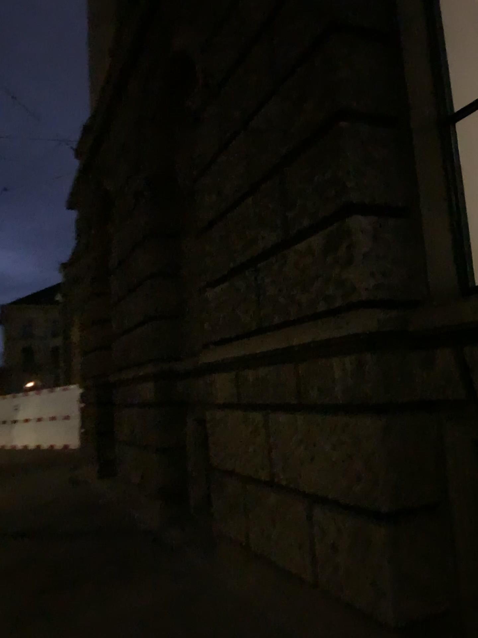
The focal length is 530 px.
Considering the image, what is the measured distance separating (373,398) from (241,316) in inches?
56.6

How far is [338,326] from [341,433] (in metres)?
0.57

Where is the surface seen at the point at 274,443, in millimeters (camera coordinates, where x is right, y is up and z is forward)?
(234, -857, 3475)

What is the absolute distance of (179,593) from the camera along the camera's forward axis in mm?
3932

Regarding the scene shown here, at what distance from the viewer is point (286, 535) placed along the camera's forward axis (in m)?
3.32

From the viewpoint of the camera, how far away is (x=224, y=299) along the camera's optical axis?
13.7 ft

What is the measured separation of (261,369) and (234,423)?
70 cm

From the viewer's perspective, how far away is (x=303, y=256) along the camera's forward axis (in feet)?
10.4

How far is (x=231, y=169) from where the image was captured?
4059 millimetres

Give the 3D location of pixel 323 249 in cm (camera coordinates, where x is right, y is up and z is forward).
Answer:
(48, 35, 300)

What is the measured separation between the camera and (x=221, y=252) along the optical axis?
4.21 m

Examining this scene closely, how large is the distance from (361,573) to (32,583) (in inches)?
116

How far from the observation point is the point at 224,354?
411cm

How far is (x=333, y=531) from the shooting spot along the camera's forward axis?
2879 millimetres

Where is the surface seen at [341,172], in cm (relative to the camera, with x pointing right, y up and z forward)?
(56, 76, 288)

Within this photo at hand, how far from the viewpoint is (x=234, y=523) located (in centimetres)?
408
